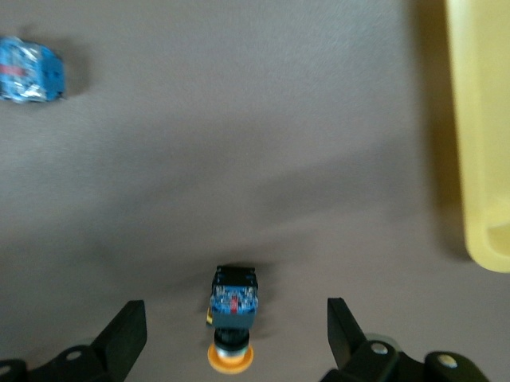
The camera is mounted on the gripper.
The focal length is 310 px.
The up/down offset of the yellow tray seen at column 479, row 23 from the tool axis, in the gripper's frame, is 16.7cm up.
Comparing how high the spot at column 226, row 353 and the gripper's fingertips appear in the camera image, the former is lower.
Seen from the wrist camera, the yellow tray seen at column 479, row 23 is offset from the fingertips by 16.0cm right.
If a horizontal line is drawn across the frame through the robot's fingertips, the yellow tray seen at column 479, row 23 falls above it.
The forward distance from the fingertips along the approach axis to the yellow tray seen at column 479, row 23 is 5.8cm.
